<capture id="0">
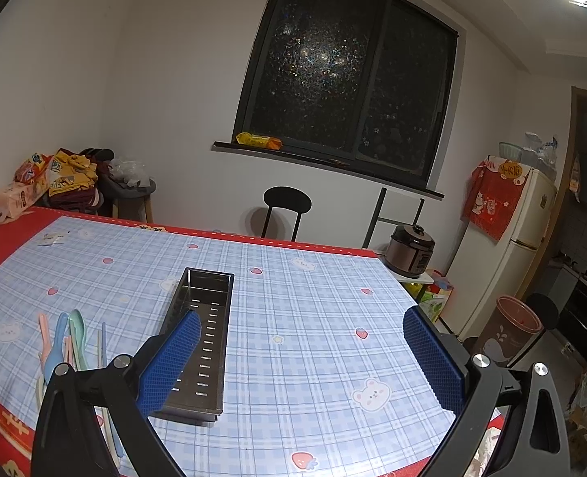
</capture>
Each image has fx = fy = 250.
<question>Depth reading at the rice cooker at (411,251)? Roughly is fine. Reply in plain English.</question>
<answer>Estimated at 1285 mm.</answer>
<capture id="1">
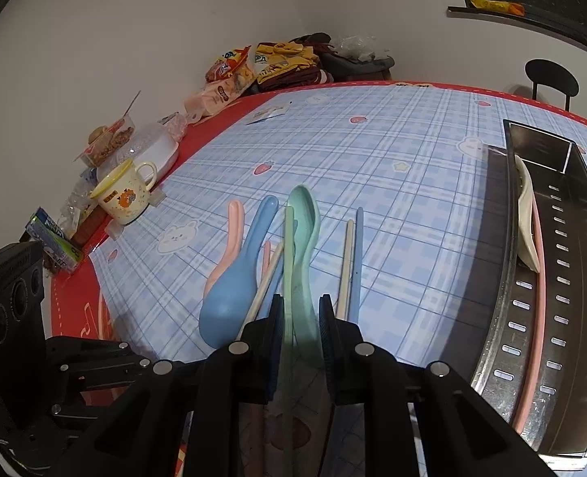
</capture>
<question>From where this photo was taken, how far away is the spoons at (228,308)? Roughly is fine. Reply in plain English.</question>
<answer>156 mm.</answer>
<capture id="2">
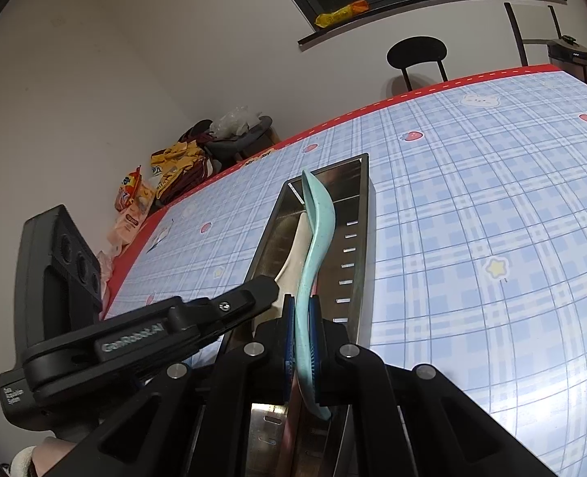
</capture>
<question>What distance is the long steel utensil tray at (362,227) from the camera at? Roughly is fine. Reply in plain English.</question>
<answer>It's roughly 160 mm from the lens.</answer>
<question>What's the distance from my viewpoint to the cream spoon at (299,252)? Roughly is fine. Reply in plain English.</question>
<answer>The cream spoon at (299,252) sits about 212 mm away.</answer>
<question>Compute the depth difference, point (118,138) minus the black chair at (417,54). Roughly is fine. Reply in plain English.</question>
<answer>206 mm.</answer>
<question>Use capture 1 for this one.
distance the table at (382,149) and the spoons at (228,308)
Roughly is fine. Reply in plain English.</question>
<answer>My estimate is 232 mm.</answer>
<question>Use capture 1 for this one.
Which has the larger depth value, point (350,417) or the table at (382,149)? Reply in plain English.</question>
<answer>The table at (382,149) is more distant.</answer>
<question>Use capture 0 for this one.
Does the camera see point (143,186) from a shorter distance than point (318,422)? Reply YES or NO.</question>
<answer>NO</answer>
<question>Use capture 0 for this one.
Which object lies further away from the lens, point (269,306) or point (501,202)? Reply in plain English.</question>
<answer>Point (501,202) is further.</answer>
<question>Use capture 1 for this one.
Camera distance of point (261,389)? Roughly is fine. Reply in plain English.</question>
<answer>Roughly 63 mm.</answer>
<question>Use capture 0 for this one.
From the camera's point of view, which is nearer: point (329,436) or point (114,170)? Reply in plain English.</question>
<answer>Closer: point (329,436)</answer>
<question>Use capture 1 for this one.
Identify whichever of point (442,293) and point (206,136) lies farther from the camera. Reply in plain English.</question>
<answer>It's point (206,136).</answer>
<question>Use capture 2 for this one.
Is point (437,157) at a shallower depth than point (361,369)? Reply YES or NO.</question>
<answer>NO</answer>
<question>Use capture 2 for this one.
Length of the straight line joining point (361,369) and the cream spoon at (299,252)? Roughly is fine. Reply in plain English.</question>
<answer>About 147 mm, straight-line.</answer>
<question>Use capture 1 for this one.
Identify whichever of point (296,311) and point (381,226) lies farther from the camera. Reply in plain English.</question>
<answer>That would be point (381,226).</answer>
